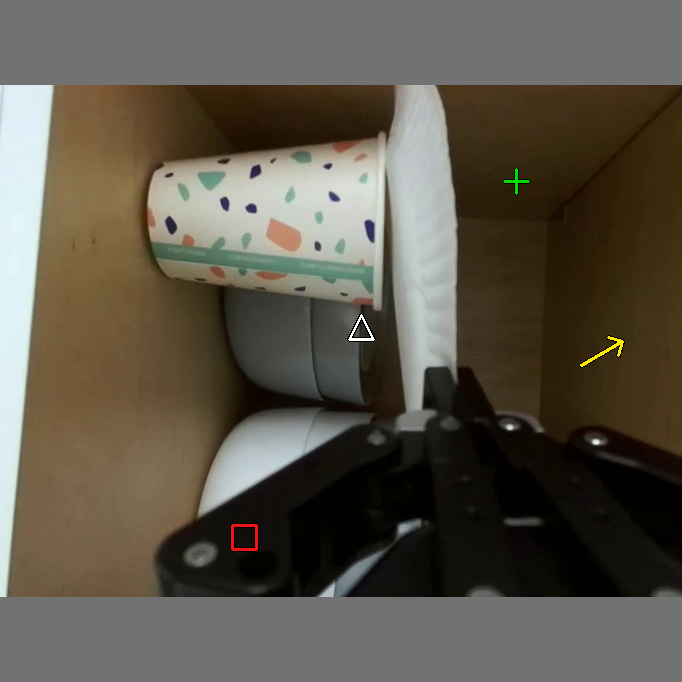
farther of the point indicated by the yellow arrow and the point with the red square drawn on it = the point indicated by the yellow arrow
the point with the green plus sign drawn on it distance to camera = 0.38 metres
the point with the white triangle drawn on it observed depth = 0.34 metres
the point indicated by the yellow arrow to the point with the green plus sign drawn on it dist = 0.15 metres
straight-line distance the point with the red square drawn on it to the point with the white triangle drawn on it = 0.26 metres
